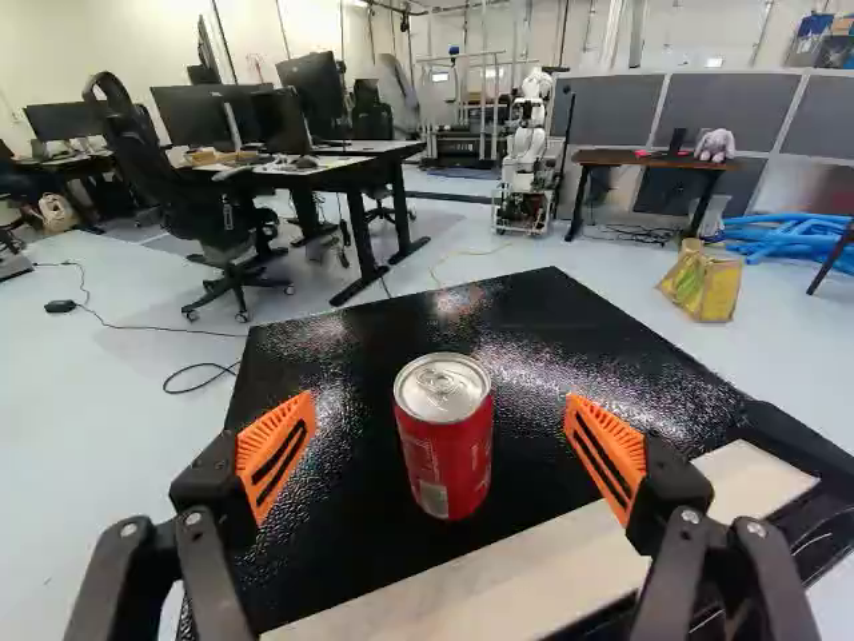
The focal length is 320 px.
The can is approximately 2 inches in width.
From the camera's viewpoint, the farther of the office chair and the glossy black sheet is the office chair.
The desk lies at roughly 65 inches from the camera.
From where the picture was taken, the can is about 7 inches away.
